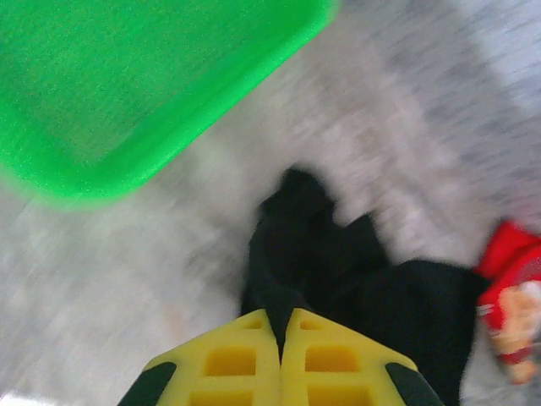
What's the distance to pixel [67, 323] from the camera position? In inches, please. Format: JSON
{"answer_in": 12.3}
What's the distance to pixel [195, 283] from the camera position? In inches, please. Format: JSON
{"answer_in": 14.8}
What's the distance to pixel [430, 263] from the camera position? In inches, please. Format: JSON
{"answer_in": 22.6}
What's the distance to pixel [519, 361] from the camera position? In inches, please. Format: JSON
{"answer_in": 24.8}
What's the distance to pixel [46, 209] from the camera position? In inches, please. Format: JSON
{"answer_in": 12.1}
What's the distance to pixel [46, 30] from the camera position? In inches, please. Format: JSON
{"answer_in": 12.2}
